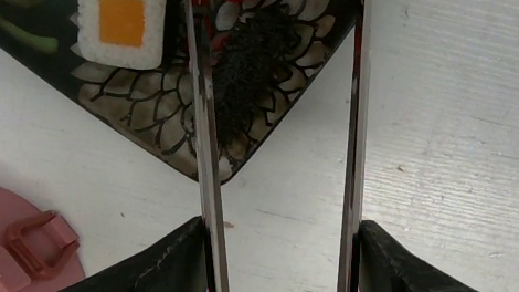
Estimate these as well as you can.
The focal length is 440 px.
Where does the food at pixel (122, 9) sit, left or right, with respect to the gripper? That's left.
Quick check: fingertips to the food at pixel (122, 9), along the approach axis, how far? Estimated 0.102 metres.
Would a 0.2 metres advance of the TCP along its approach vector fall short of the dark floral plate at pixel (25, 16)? Nope.
